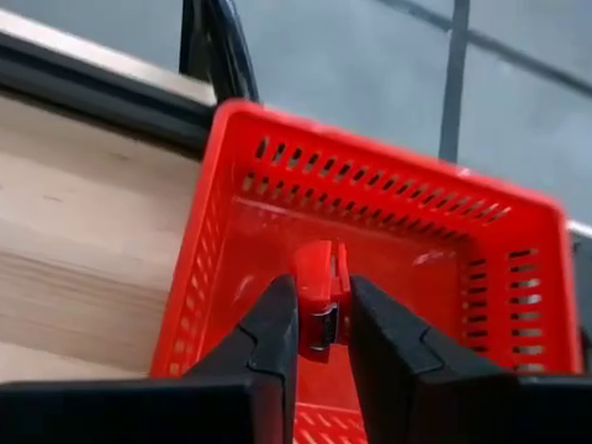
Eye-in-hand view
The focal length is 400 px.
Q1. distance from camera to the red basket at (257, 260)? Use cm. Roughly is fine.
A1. 18 cm.

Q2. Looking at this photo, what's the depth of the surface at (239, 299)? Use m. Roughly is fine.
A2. 0.17 m.

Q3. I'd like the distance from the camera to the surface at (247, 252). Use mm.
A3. 178 mm.

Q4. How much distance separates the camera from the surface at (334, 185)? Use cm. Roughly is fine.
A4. 17 cm.

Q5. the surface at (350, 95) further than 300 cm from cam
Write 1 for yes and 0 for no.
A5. 0

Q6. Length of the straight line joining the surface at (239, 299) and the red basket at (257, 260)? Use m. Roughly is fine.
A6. 0.02 m.

